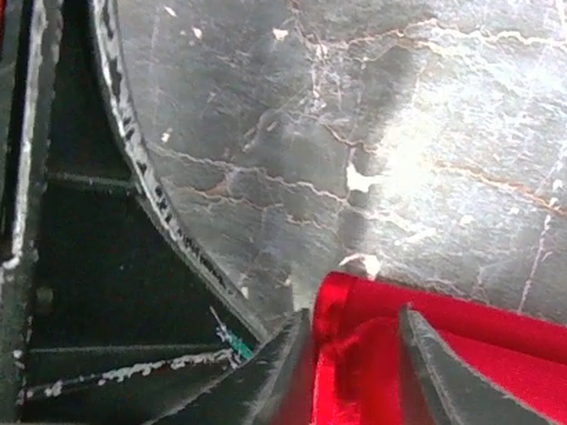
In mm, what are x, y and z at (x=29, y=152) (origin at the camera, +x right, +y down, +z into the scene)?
(-41, -9, 104)

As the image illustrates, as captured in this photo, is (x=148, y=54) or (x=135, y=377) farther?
(x=148, y=54)

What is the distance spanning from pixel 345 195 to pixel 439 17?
5.3cm

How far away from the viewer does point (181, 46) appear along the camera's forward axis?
0.185 metres

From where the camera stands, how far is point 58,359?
124mm

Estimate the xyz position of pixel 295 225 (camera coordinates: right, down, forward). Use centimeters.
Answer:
(0.4, 0.4, 17.7)

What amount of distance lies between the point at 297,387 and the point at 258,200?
70 mm

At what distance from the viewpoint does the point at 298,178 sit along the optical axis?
0.572 ft

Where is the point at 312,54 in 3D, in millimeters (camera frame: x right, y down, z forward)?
(9, -43, 168)

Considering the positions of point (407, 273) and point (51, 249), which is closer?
point (51, 249)

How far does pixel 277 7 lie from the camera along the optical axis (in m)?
0.170

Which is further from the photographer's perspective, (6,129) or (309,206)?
(309,206)

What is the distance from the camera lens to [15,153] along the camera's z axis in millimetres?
108

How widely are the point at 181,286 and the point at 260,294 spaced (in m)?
0.054

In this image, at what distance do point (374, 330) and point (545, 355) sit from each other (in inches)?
1.76

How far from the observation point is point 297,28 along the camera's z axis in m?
0.169

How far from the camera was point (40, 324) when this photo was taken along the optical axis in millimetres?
123

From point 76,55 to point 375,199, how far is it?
8.5cm

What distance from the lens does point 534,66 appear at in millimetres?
144

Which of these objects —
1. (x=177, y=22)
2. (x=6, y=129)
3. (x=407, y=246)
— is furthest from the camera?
(x=177, y=22)

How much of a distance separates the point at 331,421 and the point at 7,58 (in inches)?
4.70

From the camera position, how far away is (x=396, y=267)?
165 millimetres

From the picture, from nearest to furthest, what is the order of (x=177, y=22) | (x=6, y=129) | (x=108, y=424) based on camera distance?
(x=6, y=129) → (x=108, y=424) → (x=177, y=22)
